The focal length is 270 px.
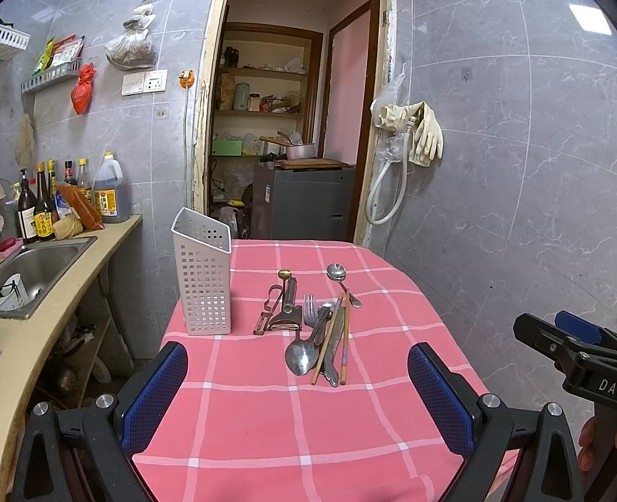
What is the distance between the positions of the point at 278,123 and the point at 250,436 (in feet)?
7.656

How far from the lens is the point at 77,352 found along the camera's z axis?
0.601m

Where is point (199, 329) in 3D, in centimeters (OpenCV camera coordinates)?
(-16.4, 11.7, 36.3)

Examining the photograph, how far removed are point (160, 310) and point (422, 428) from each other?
3.667 feet

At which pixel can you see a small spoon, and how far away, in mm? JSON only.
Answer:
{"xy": [339, 276], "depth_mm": 577}

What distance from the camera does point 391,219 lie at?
1.187m

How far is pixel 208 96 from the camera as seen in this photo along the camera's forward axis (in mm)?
795

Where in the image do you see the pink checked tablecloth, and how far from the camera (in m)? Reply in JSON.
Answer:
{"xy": [259, 417], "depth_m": 0.239}

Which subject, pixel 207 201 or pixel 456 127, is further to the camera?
pixel 207 201

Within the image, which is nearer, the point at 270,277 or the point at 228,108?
the point at 270,277

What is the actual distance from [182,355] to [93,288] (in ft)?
3.276

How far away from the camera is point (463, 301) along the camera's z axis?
78.7 centimetres

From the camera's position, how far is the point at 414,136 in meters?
0.873

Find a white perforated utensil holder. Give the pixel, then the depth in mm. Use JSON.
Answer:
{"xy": [202, 277], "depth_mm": 330}

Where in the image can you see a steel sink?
(26, 276)

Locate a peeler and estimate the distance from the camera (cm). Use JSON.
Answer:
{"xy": [291, 294], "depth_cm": 48.9}

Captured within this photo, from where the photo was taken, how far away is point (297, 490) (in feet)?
0.522

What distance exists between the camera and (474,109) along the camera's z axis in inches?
26.41

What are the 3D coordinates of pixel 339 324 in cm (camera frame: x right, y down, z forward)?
(5.2, 12.0, 42.4)

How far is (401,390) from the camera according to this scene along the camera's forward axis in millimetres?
303

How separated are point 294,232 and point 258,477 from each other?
1.377 m

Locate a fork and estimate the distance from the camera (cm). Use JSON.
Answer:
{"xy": [310, 309], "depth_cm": 45.5}
